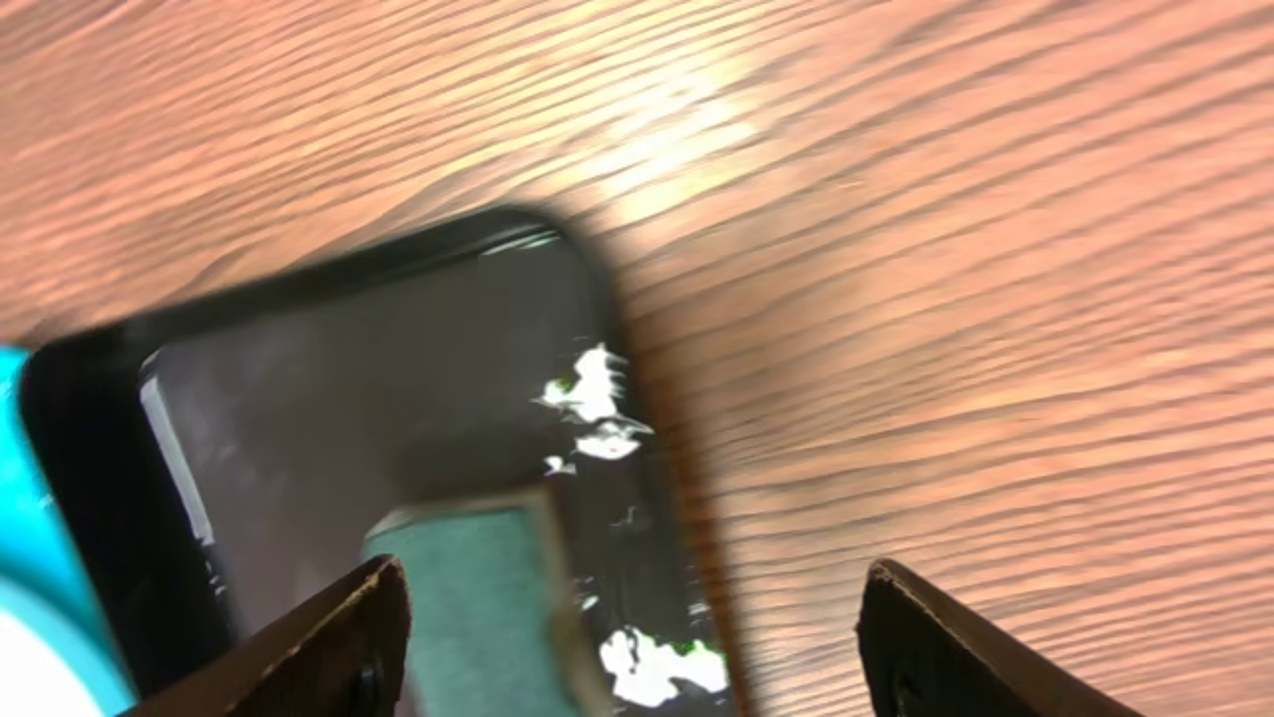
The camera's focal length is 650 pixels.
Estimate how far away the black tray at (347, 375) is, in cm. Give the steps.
Real size ≈ 16.0 cm
Edges: (94, 580), (577, 435)
Apparent size = √((577 - 94)² + (580 - 435)²) = 504 px
Depth = focal length × real size / apparent size = 650 × 16.0 / 504 = 20.6 cm
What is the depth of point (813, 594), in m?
0.222
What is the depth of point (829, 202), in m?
0.198
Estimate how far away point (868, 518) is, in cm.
21.5
